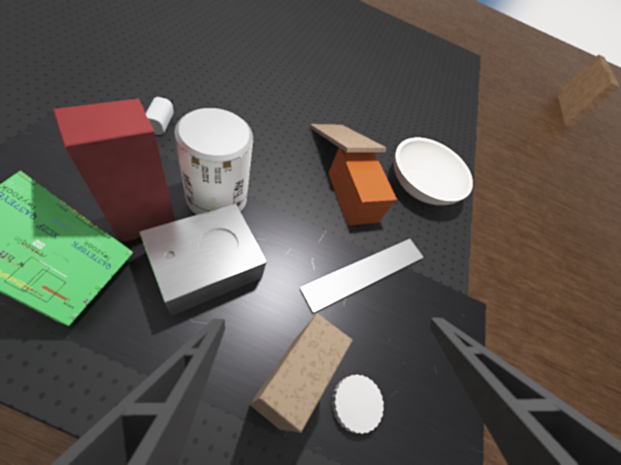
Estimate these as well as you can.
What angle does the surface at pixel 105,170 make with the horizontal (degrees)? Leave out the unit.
90
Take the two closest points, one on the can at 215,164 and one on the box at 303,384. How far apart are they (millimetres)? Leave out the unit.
163
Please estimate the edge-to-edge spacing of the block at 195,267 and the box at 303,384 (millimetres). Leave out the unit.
77
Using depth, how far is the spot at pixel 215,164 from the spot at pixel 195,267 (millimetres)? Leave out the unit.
101
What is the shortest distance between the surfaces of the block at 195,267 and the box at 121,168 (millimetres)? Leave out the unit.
20
